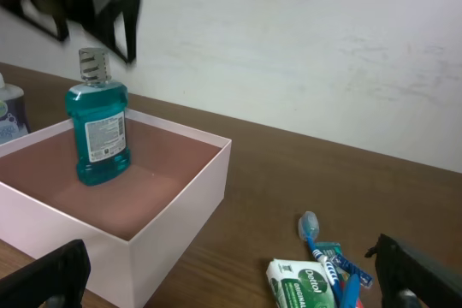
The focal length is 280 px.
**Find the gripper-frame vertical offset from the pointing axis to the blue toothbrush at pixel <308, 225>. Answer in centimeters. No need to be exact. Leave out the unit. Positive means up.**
-14

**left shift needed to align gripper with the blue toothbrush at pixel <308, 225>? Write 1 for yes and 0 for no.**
0

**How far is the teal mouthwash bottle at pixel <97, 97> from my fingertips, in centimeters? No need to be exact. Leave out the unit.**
29

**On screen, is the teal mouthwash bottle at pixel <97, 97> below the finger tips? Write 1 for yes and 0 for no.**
0

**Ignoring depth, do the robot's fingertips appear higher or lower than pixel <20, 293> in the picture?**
higher

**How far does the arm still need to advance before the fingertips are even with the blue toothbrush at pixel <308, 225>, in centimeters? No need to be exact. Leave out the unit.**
19

